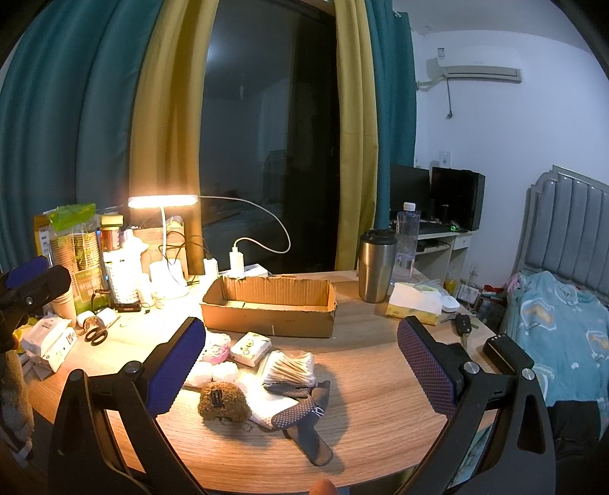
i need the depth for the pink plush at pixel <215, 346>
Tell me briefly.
Maybe 34.4 centimetres.

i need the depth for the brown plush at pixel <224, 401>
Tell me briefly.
Maybe 24.2 centimetres.

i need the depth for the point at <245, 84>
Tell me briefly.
Maybe 89.5 centimetres.

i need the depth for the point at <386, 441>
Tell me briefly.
Maybe 21.0 centimetres.

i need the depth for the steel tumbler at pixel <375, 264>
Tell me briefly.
Maybe 51.4 centimetres.

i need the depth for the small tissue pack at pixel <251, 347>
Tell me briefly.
Maybe 36.7 centimetres.

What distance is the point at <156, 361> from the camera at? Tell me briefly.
It's 6.7 centimetres away.

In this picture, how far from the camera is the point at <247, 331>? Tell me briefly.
Approximately 43.4 centimetres.

